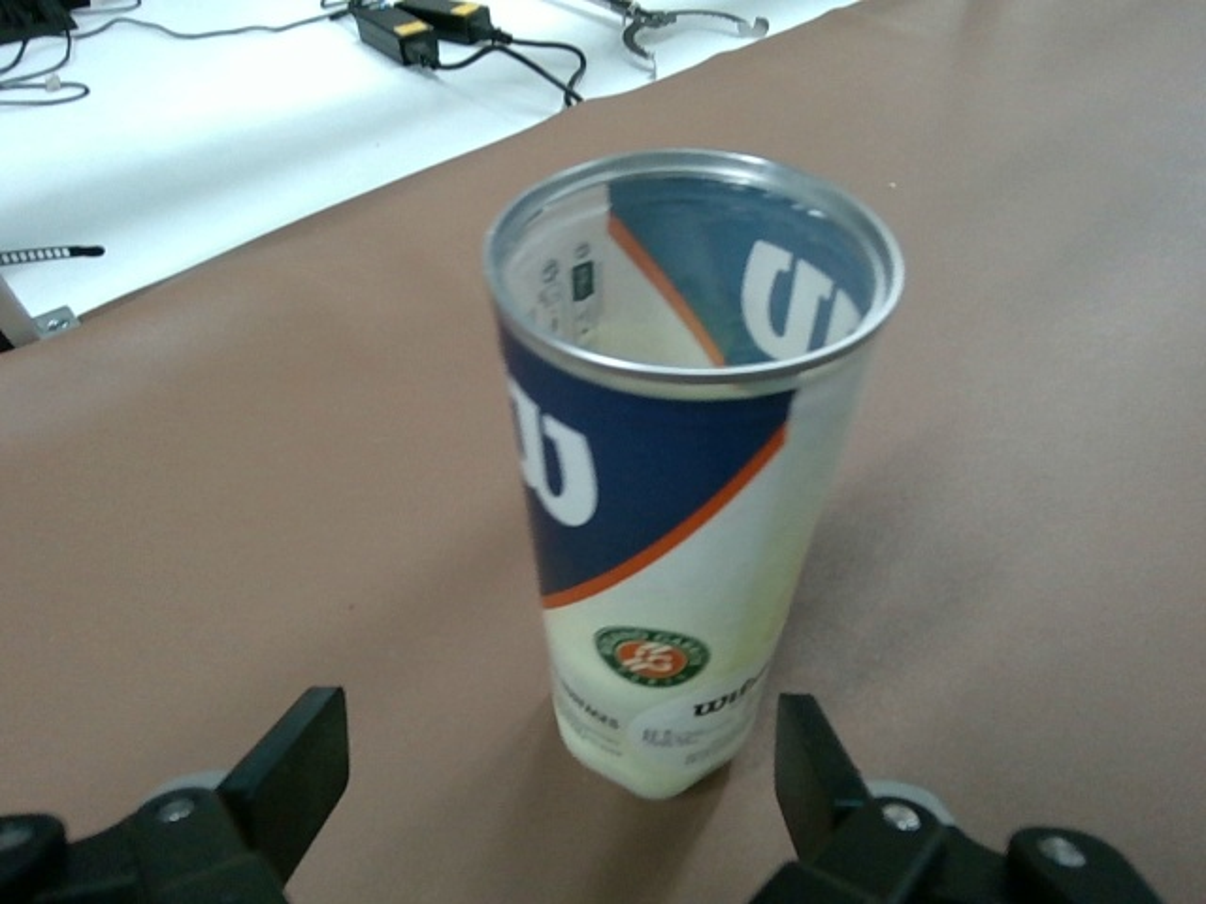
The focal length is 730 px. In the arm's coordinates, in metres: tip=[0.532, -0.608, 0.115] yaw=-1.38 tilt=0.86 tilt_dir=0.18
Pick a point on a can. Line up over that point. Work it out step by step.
Can: at (686, 473)
Spot straight below the gripper: (582, 877)
Error right in the image ≈ 0.026 m
Error up in the image ≈ 0.017 m
Image right, in the arm's axes = (cos(yaw), sin(yaw)) = (cos(-1.38), sin(-1.38)) = (0.190, -0.982)
Image up, in the arm's axes = (-sin(yaw), cos(yaw)) = (0.982, 0.190)
Move = error right · image right + error up · image up = 0.026 · (0.190, -0.982) + 0.017 · (0.982, 0.190) = (0.022, -0.022) m
New position = tip + move = (0.532, -0.608) + (0.022, -0.022) = (0.554, -0.630) m
Length of the move = √(0.022² + (-0.022)²) = 0.031 m
Lined up before the move (within 0.02 m)? 0.031 ≥ 0.02, so no
